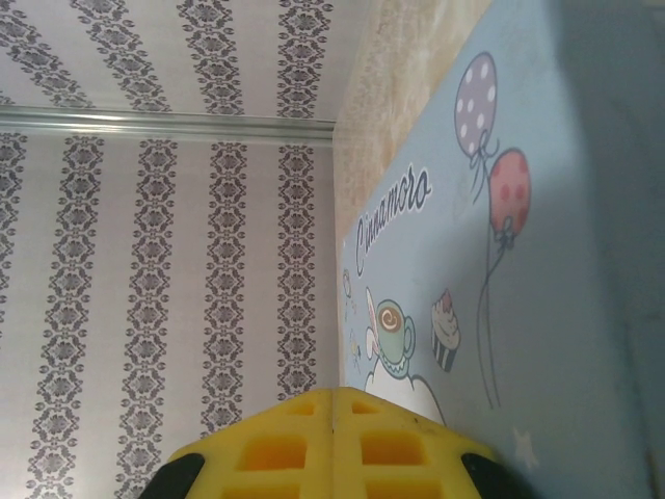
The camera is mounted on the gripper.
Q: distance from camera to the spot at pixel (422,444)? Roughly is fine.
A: Roughly 68 mm
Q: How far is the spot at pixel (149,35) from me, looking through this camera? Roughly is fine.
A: Roughly 581 mm
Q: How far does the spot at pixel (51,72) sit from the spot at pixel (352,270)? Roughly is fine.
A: Roughly 727 mm
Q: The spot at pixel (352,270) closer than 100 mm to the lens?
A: Nope
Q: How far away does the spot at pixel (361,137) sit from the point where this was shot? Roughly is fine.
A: Roughly 528 mm
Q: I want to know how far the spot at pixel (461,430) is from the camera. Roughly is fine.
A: Roughly 80 mm
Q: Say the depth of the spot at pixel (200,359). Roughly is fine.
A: Roughly 731 mm
